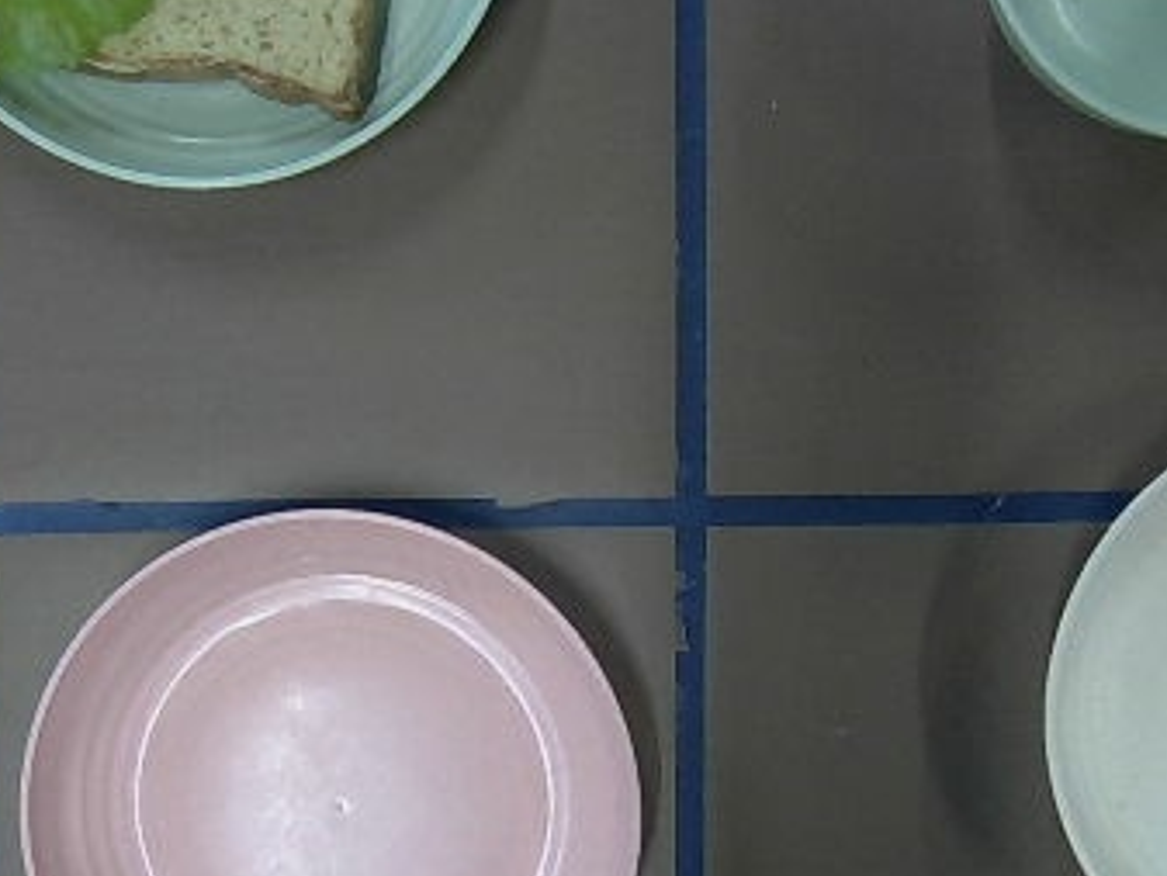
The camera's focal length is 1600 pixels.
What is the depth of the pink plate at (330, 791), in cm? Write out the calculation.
Real size ≈ 20.6 cm
Edges: (22, 813), (638, 813)
Size in the image = 638 - 22 = 616 px
Depth = focal length × real size / size in the image = 1600 × 20.6 / 616 = 53.5 cm
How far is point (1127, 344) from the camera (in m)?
0.529
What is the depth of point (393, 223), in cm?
52.8
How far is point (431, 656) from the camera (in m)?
0.540
